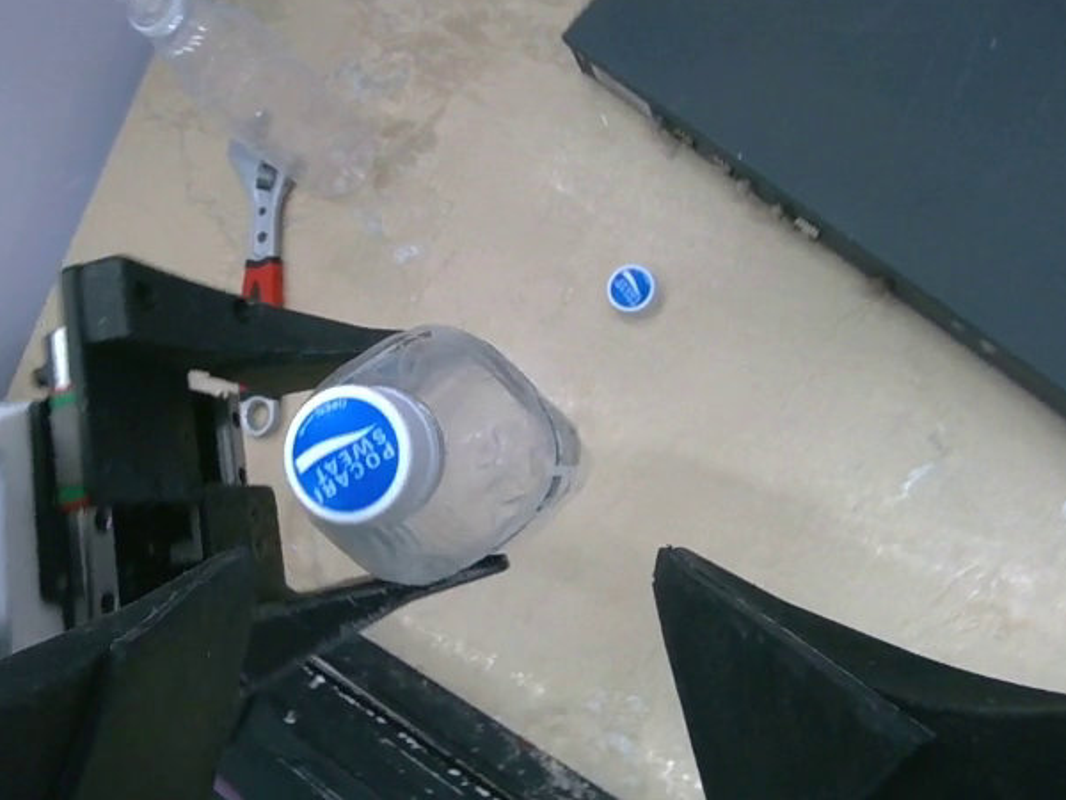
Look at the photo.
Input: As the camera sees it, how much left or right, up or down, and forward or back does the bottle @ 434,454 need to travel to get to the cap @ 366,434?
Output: left 0.5 inches; up 0.2 inches; back 0.3 inches
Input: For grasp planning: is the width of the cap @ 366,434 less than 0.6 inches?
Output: no
